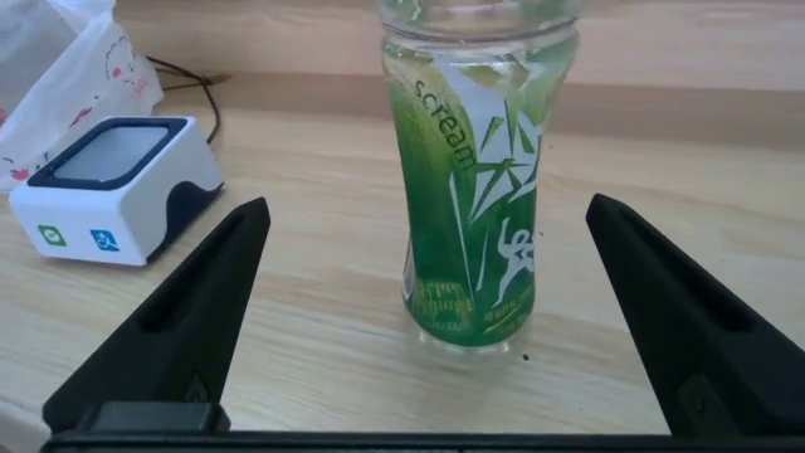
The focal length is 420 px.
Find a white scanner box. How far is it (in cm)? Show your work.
Location: (113, 189)
Edge pixels: (44, 254), (200, 132)
Size in pixels = √((200 - 44)² + (254 - 132)²) = 198 px
Physical size ≈ 14.6 cm
Depth = focal length × physical size / size in pixels = 420 × 14.6 / 198 = 31.0 cm
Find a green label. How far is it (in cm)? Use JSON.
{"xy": [478, 189], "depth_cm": 15.5}
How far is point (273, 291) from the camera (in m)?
0.279
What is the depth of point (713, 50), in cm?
41.7
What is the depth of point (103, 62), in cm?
42.1
